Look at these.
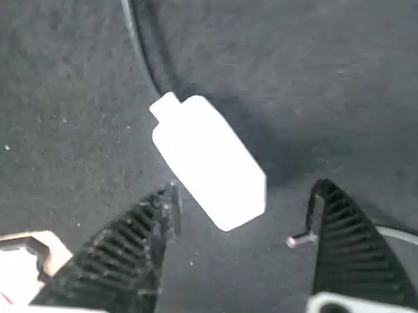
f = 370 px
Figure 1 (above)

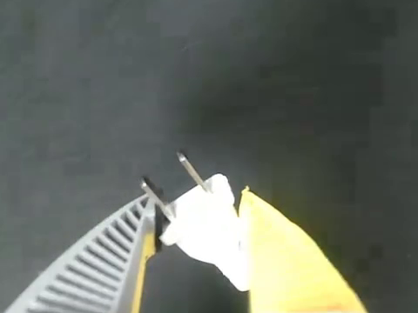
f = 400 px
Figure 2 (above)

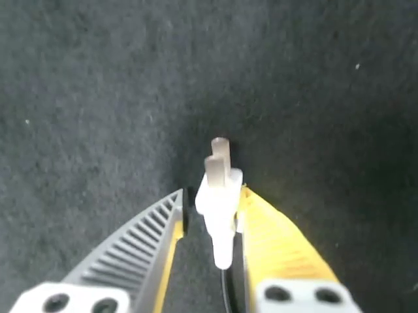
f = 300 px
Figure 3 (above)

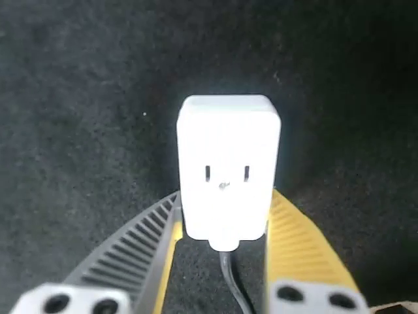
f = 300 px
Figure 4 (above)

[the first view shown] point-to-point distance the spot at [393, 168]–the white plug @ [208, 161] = 8.1 centimeters
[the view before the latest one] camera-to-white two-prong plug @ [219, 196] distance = 10.7 centimeters
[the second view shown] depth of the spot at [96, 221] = 16.2 centimeters
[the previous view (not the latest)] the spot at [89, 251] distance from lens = 13.2 centimeters
